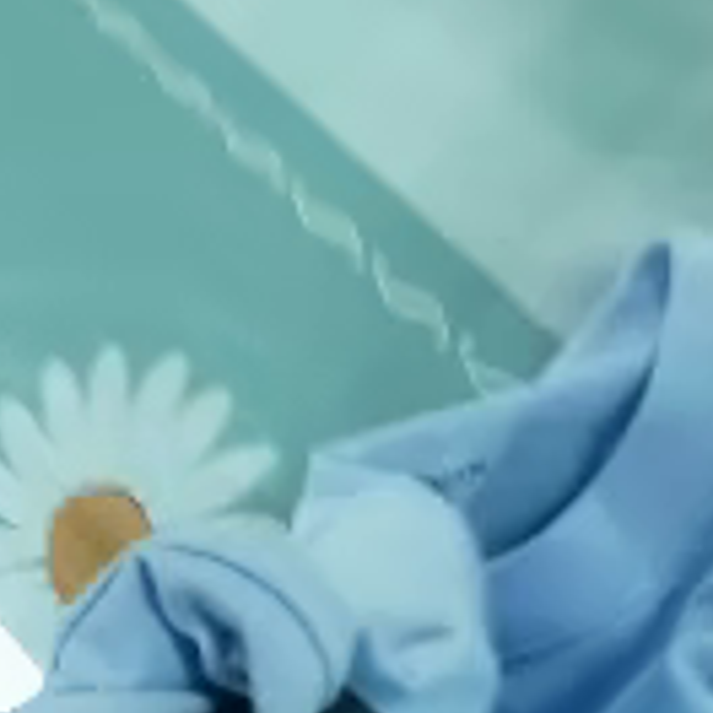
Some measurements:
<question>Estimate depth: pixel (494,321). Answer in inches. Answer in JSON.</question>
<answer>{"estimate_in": 15.8}</answer>
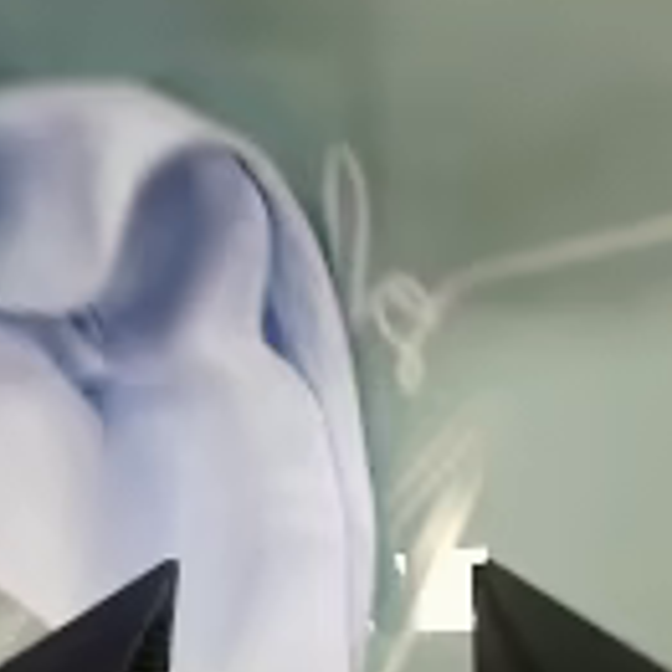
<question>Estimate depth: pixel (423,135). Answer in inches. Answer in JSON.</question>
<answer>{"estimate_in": 8.5}</answer>
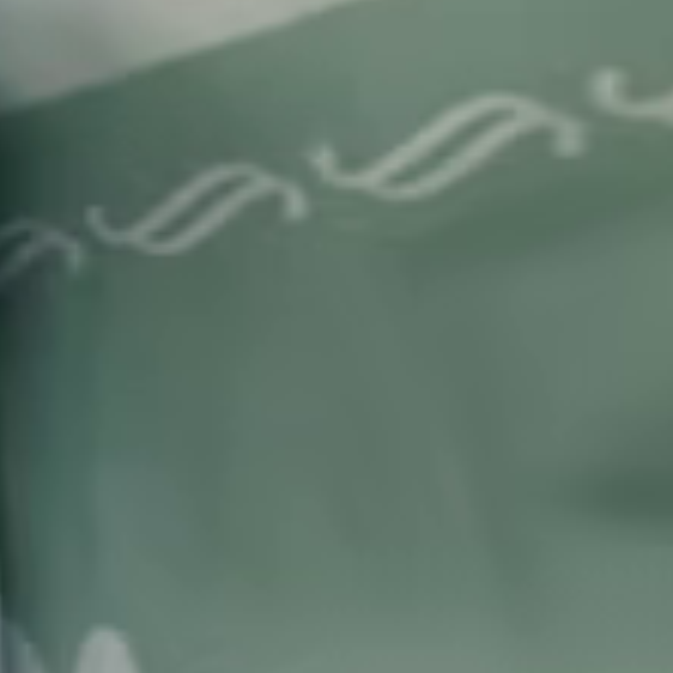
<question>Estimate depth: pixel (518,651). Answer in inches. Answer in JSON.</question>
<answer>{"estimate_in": 7.7}</answer>
